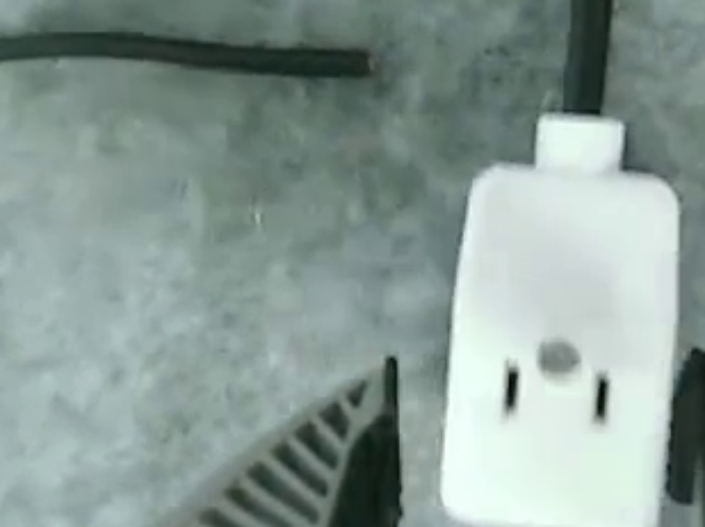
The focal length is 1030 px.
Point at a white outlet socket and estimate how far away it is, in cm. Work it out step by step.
Position in the image: (560, 284)
Edge pixels: (453, 317), (676, 336)
Apparent size = √((676 − 453)² + (336 − 317)²) = 224 px
Real size ≈ 2.9 cm
Distance = focal length × real size ÷ apparent size = 1030 × 2.9 ÷ 224 = 13.3 cm
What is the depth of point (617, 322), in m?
0.133
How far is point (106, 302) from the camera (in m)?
0.171
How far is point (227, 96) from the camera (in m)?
0.160
